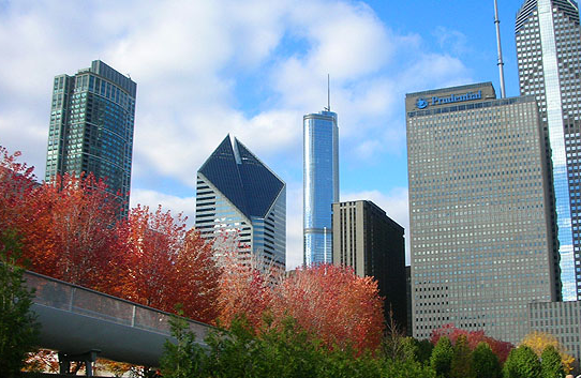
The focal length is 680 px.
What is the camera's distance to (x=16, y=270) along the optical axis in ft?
43.9

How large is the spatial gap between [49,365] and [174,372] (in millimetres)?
17028

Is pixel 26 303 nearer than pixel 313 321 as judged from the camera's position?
Yes

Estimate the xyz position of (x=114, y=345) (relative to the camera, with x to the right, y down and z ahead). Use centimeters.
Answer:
(-540, 480, 2093)

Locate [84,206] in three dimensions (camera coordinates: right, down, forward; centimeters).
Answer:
(-1250, 104, 4130)

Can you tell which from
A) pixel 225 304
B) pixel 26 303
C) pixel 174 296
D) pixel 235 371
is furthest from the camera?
pixel 225 304

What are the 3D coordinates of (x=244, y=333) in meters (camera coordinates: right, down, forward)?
(-1.27, 4.04, 19.03)

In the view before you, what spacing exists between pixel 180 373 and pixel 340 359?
765cm

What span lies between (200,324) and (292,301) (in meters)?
31.4

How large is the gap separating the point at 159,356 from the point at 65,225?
61.1 ft

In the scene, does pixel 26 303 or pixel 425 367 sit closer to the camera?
pixel 26 303

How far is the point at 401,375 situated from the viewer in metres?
28.1

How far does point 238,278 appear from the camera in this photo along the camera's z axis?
52.9 meters

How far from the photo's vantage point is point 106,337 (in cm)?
2043

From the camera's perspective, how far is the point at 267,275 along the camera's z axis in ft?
196

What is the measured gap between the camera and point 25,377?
42.4 ft

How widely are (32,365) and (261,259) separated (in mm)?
56287

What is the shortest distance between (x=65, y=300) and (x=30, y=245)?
16.1 m

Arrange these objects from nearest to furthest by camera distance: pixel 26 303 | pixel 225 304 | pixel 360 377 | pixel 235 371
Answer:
pixel 26 303 → pixel 235 371 → pixel 360 377 → pixel 225 304

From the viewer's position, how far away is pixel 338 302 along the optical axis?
6298 centimetres

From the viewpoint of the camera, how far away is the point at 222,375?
17591mm

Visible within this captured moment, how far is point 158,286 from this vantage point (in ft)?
133
